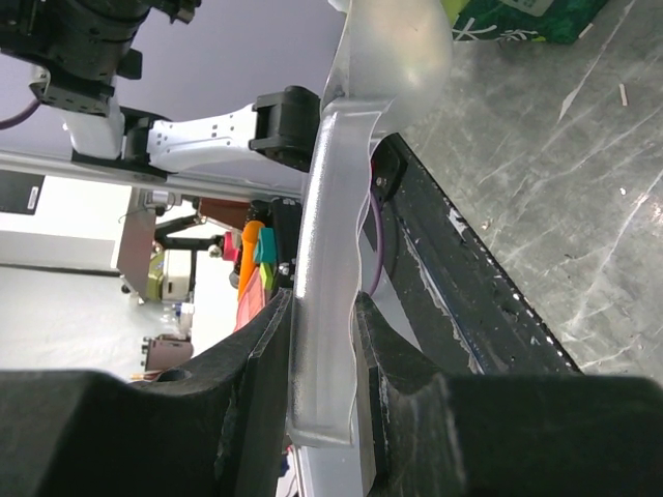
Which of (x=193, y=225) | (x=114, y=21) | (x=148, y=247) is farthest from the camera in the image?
(x=193, y=225)

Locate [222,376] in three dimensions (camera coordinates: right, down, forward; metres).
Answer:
(-0.020, 0.022, 0.070)

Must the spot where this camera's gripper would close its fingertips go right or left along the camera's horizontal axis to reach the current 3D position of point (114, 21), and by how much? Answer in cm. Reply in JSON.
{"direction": "left", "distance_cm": 14.6}

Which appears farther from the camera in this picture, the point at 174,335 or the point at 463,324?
the point at 174,335

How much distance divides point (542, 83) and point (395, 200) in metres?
0.209

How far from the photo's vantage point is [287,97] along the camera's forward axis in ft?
1.505

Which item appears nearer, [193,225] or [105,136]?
[105,136]

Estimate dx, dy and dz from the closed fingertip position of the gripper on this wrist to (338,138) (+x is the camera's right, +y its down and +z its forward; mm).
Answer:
(5, -62, 14)

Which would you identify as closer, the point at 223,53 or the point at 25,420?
the point at 25,420

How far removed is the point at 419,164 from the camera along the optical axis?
427 millimetres

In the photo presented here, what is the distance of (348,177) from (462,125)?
250 mm

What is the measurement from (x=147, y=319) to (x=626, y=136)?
10.525ft

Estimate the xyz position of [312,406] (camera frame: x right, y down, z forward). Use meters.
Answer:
(-0.008, 0.048, 0.122)

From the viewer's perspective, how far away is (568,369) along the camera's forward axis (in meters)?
0.239

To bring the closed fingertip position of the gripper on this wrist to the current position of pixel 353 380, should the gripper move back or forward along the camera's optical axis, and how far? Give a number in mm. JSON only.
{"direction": "back", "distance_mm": 22}

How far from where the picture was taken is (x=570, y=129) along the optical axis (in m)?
0.256

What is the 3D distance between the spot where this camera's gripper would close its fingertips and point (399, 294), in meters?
0.289

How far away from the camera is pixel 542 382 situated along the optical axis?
0.033m

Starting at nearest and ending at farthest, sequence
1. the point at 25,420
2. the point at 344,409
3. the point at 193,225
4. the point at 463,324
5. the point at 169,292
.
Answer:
the point at 25,420 < the point at 344,409 < the point at 463,324 < the point at 193,225 < the point at 169,292

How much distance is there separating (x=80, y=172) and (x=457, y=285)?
681mm

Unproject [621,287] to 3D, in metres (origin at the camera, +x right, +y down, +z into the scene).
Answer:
(0.151, 0.022, 0.215)

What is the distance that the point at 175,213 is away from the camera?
1336 millimetres

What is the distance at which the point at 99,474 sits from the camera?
35 millimetres

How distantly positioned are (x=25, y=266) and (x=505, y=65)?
3565mm

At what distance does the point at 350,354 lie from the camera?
0.423 feet

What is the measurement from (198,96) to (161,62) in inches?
3.09

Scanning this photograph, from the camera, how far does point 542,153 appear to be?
0.276 metres
